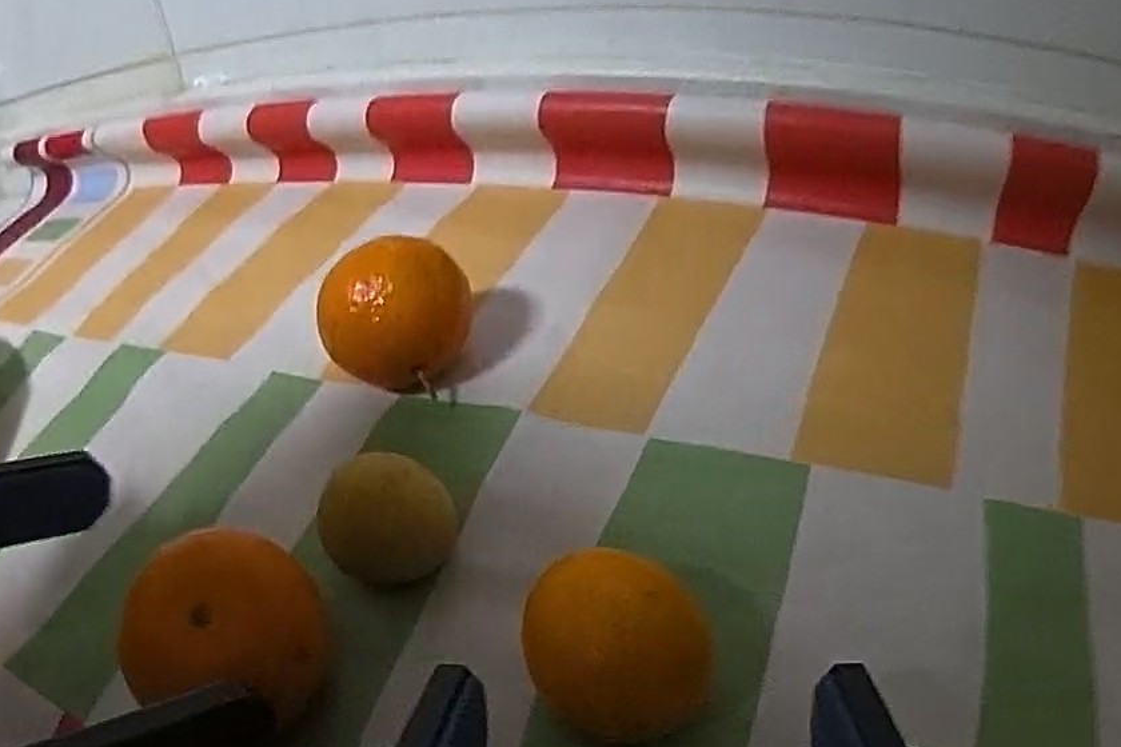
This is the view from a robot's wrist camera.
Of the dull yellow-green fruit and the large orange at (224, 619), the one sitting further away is the dull yellow-green fruit.
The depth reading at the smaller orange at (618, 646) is 127 millimetres.
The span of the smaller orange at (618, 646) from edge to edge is 32 millimetres.
